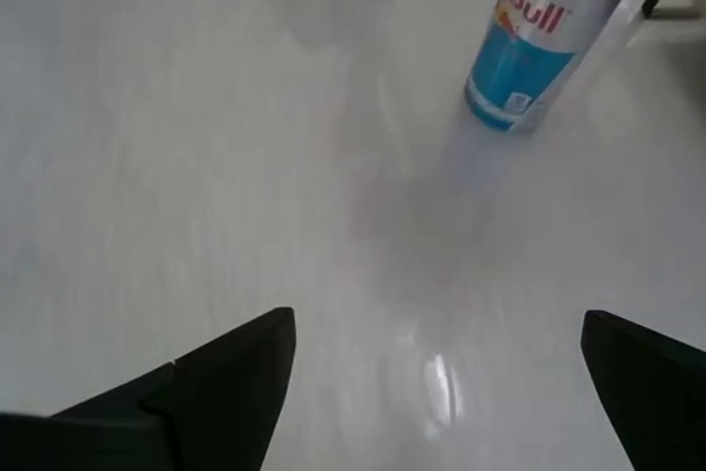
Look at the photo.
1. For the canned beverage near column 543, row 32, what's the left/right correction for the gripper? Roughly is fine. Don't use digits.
right: fifty-five millimetres
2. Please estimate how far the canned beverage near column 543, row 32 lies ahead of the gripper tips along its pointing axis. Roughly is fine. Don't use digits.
one hundred thirty-five millimetres
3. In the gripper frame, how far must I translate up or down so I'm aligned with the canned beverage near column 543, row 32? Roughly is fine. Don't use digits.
up: seventy-eight millimetres
